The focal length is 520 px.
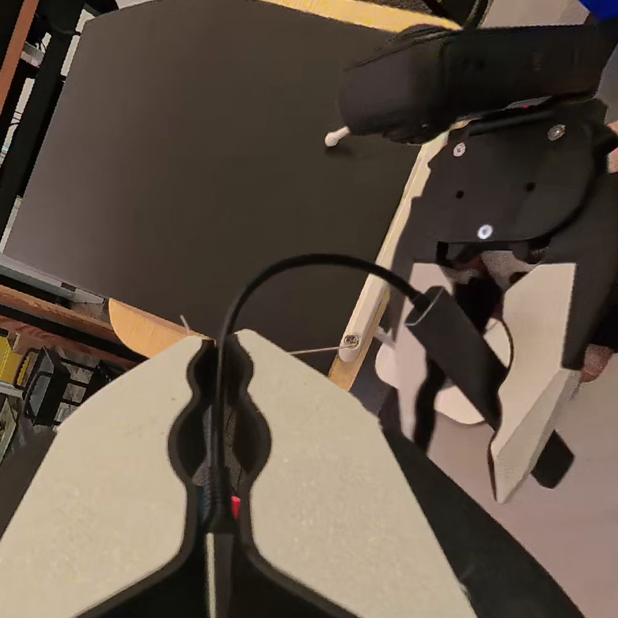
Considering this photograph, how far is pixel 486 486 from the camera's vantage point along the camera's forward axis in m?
0.491

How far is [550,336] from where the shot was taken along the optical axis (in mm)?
225

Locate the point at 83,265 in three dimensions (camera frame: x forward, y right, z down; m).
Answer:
(0.497, -0.226, -0.041)

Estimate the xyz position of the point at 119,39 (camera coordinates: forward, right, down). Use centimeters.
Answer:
(56.9, -20.5, -27.7)

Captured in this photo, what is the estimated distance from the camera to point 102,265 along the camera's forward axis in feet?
1.600

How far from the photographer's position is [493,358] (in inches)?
9.37

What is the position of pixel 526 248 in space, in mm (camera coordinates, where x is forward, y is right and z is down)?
(239, 85, -22)

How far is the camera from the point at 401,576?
6.7 centimetres

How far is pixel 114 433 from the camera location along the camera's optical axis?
8.6 centimetres

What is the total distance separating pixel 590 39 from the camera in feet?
0.782

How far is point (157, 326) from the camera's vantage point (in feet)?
1.518

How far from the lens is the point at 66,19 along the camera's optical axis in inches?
55.96
